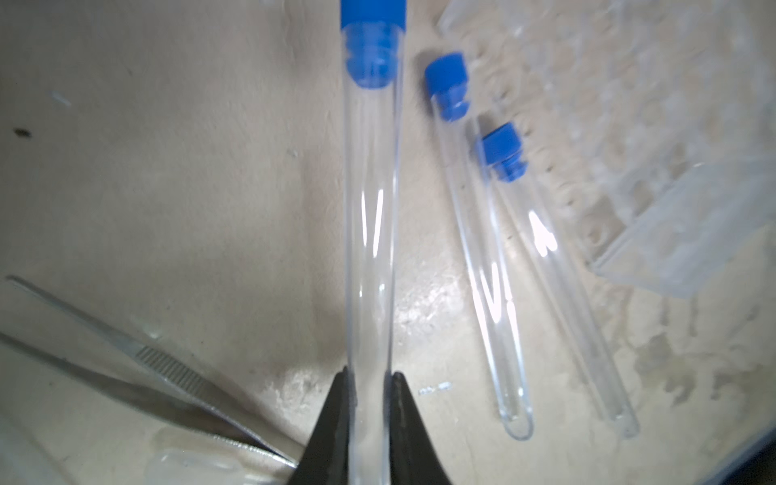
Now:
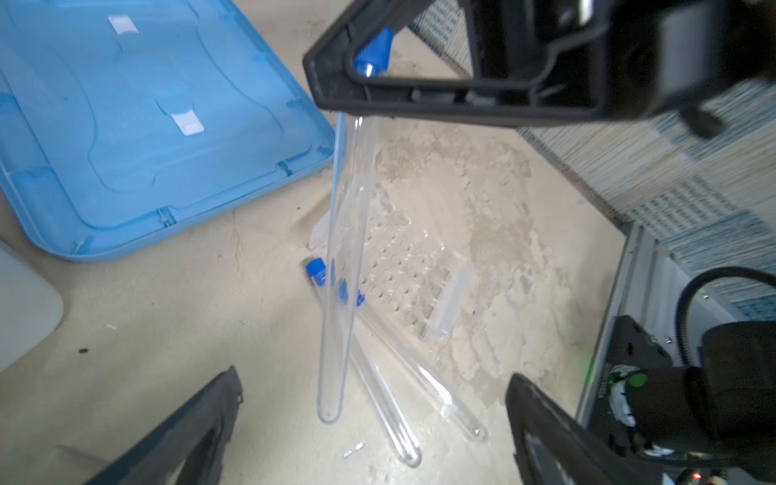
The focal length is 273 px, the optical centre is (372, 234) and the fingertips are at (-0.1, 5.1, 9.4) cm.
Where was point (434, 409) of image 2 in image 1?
[567, 370]
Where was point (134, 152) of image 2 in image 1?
out of view
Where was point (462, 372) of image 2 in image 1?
[630, 333]
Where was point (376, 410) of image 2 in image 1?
[482, 346]
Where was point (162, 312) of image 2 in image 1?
[149, 94]
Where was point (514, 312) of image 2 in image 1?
[764, 264]
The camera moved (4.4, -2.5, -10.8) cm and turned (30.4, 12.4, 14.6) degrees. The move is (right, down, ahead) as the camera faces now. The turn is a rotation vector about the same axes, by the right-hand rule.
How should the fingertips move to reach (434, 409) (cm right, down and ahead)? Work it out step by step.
Same point in image 1: (567, 370)
Lens distortion: small
Without the rotation = (567, 370) rotated by (-30.4, -12.4, -14.6) degrees = (606, 510)
Shift in x = 606 - 434 = 172 px
Pixels from centre = 606 - 372 = 234 px
Depth = (focal length * move right - pixels from centre * move ahead) / shift = (273 * 4.4 - 234 * (-10.8)) / 172 = (1201.2 - (-2527.2)) / 172 = 3728.4 / 172 = 21.7 cm
Right of the camera: about 4.9 cm
Down from the camera: about 13.1 cm
Offset = (right, down, depth) - fingertips = (4.9, 13.1, 21.7) - (-0.1, 5.1, 9.4) = (5.0, 8.0, 12.3) cm
Between the fingers? no
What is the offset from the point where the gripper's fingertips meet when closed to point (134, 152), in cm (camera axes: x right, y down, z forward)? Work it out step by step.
Same point in image 1: out of view, so can't triangulate
Depth by eye: about 22.9 cm
Right of the camera: about -20.0 cm
Down from the camera: about -6.4 cm
Offset = (right, down, depth) - fingertips = (-20.0, -6.4, 22.9) - (-0.1, 5.1, 9.4) = (-19.9, -11.5, 13.5) cm
Between the fingers? no
